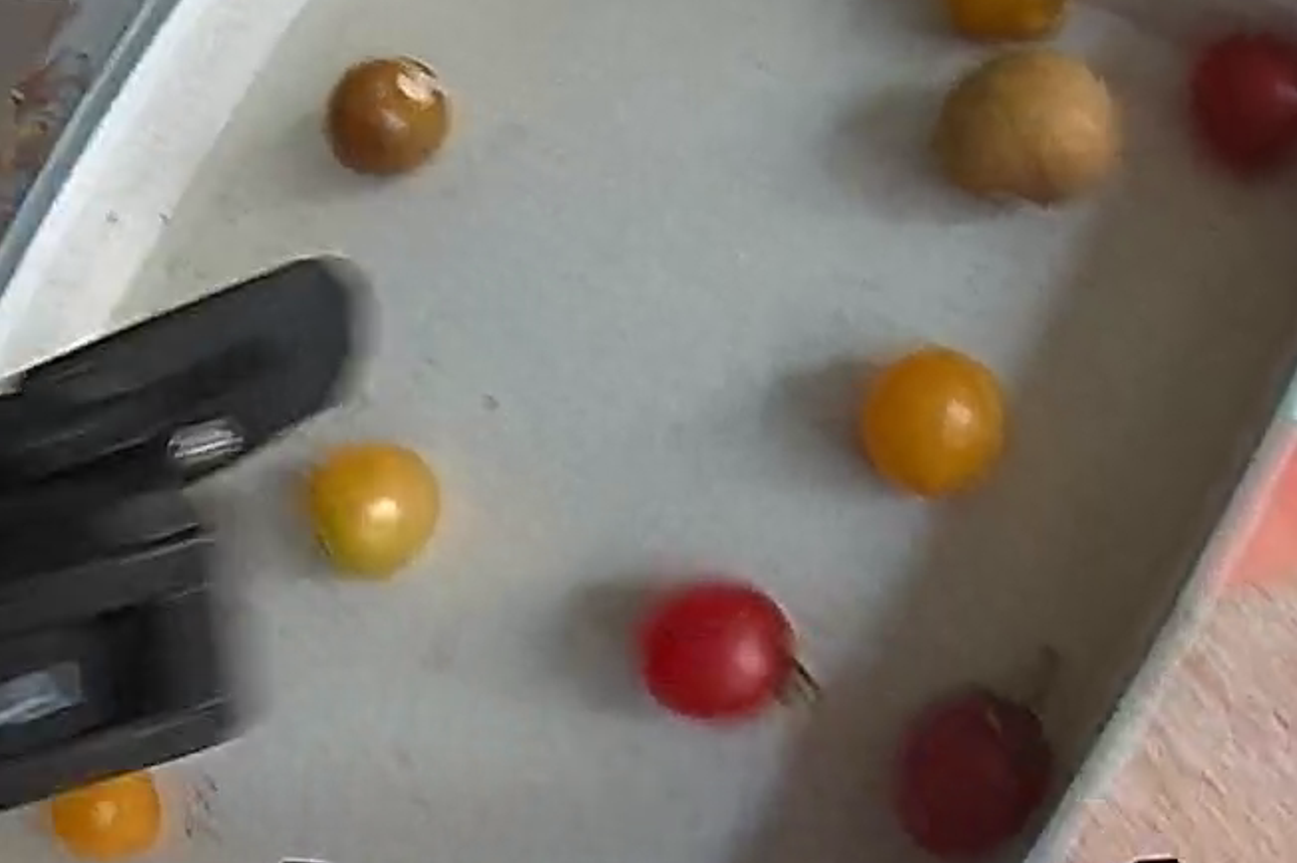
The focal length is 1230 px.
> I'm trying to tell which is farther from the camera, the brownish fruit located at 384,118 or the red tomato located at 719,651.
brownish fruit
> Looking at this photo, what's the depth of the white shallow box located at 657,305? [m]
0.196
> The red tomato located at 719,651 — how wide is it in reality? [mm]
23
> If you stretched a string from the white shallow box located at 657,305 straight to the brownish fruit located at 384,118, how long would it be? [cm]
6.0
